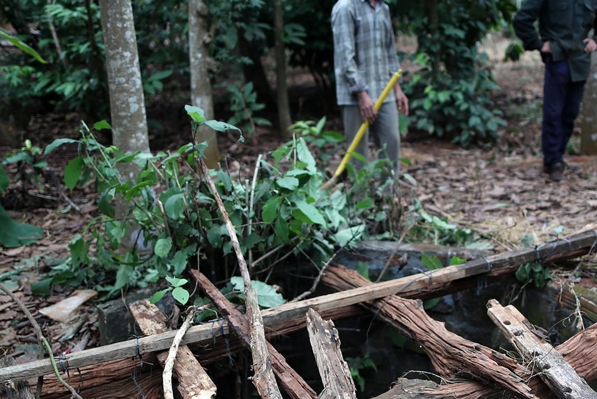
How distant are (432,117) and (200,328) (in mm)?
5068

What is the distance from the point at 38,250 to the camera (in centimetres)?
492

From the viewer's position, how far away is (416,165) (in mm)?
6754

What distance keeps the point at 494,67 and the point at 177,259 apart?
8.91 metres

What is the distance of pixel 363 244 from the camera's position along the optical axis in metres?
4.29

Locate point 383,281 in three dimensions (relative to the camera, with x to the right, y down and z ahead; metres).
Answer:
(0.52, 0.50, 4.13)

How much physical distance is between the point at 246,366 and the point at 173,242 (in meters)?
0.80

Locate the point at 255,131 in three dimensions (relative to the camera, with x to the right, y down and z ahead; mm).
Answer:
(-468, -752, 7854)

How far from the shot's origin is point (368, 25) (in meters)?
5.00

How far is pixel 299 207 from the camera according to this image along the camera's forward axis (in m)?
3.64

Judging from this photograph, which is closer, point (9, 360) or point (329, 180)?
point (9, 360)

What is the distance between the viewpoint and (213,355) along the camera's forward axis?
338 centimetres

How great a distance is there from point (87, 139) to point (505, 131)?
206 inches

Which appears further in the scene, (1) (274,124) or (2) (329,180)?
(1) (274,124)

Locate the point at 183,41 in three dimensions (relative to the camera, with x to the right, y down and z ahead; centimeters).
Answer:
(-125, -174, 788)

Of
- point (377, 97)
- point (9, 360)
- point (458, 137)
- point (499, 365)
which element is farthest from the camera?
point (458, 137)

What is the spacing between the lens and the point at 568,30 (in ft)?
17.9

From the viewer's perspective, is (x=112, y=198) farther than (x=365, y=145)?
No

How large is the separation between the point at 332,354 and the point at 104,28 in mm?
2645

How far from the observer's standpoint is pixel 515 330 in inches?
116

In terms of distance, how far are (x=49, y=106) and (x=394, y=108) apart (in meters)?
5.08

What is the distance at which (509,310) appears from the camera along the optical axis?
10.2 feet

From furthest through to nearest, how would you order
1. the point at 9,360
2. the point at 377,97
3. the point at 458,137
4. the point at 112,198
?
the point at 458,137 > the point at 377,97 > the point at 112,198 > the point at 9,360
